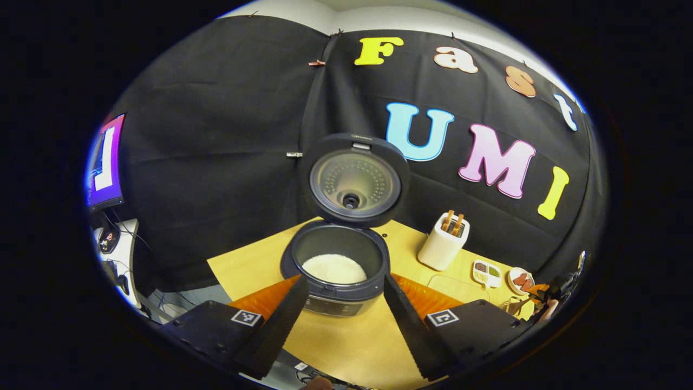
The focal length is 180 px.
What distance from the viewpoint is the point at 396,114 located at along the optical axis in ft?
2.382

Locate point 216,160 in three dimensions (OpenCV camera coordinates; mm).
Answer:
(-577, -196, 599)

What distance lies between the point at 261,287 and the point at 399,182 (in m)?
0.441

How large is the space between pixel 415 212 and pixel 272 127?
0.885 m

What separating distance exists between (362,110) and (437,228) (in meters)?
0.742

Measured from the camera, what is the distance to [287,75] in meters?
0.672

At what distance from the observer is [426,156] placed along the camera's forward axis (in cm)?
70.9

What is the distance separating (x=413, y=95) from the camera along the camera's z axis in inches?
25.57

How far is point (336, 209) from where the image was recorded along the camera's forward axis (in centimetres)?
43.2

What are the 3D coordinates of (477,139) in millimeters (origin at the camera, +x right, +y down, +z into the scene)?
(585, -300, 558)

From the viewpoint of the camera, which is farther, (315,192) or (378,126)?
(378,126)

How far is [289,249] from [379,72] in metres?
1.018

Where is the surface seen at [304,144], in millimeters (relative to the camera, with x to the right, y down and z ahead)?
(-246, -369, 971)

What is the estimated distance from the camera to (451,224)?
0.540 meters

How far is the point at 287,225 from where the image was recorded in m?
1.120

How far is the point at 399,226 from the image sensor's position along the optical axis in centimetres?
77.8

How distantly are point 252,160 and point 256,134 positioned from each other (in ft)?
0.495

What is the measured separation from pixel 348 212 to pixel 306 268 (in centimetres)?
19.2

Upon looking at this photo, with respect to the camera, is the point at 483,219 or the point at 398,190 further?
the point at 483,219

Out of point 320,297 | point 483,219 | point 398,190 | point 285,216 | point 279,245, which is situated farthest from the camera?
point 285,216

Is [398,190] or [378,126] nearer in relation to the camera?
[398,190]

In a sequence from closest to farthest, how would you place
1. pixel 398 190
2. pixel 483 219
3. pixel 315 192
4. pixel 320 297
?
pixel 320 297 → pixel 398 190 → pixel 315 192 → pixel 483 219

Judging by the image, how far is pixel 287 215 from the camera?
3.595ft
